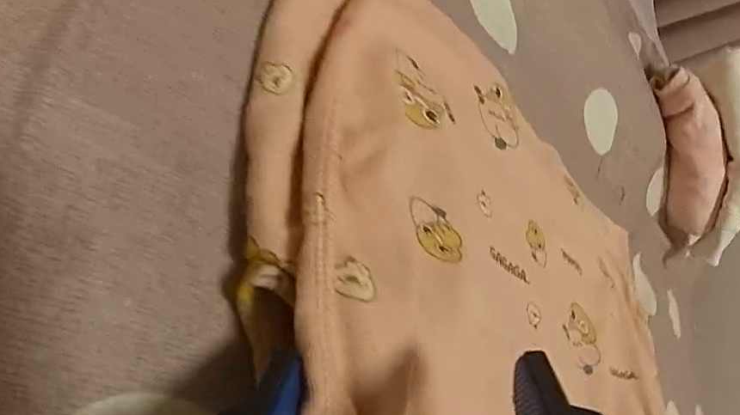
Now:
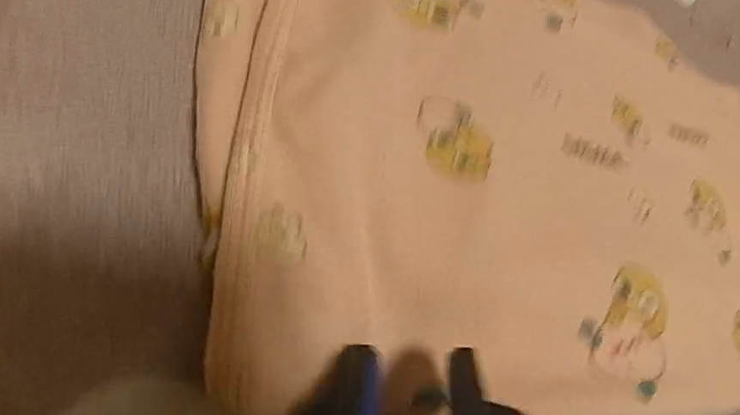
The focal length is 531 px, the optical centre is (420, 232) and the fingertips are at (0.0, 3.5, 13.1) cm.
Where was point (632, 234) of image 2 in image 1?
[526, 337]
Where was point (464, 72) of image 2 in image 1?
[430, 174]
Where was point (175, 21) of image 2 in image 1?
[232, 57]
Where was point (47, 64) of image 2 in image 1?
[117, 57]
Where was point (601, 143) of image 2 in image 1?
[508, 259]
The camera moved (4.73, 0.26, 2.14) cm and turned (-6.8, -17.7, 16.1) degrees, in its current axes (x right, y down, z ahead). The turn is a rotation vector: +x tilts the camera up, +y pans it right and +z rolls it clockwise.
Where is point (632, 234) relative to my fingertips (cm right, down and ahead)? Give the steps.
In image 1: (526, 337)
Lens distortion: small
With the camera's turn undone = (526, 337) rotated by (6.8, 17.7, -16.1) degrees = (729, 220)
Shift in x = 729 - 632 = 97 px
Pixels from centre = 729 - 420 = 309 px
Depth = (focal length * move right - pixels from centre * move ahead) / shift = (531 * 4.73 - 309 * 2.14) / 97 = (2511.63 - 661.26) / 97 = 1850.37 / 97 = 19.1 cm
Right of the camera ~ 8.1 cm
Down from the camera ~ 0.1 cm
From the fingertips = (right, down, depth) - fingertips = (8.1, 0.1, 19.1) - (0.0, 3.5, 13.1) = (8.1, -3.4, 6.0) cm
Between the fingers? no
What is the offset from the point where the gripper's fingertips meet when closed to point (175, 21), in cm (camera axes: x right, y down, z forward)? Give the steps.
In image 1: (232, 57)
Lens distortion: too large to triangulate
Depth ~ 13.9 cm
Right of the camera ~ -7.4 cm
Down from the camera ~ -6.4 cm
From the fingertips = (right, down, depth) - fingertips = (-7.4, -6.4, 13.9) - (0.0, 3.5, 13.1) = (-7.4, -9.9, 0.8) cm
Between the fingers? no
